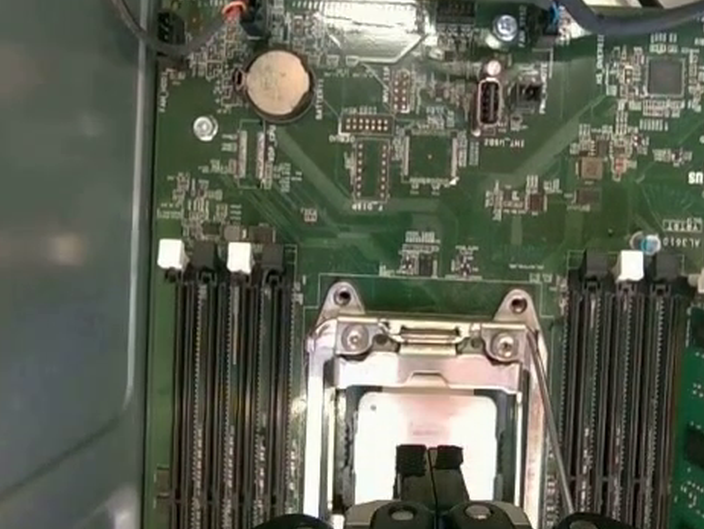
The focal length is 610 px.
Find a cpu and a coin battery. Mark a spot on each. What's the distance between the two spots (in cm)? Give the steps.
Cpu: at (372, 436), depth ≈ 18.5 cm
Coin battery: at (281, 86), depth ≈ 18.7 cm
Offset across the image ≈ 11.2 cm
Depth offset = 18.7 − 18.5 = 0.2 cm
Straight-line distance = √(offset across the image² + depth offset²) = √(11.2² + 0.2²) = 11.2 cm
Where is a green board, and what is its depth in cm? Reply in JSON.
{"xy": [432, 215], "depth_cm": 19.3}
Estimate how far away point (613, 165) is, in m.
0.192
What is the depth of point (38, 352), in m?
0.141
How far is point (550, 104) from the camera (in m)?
0.192
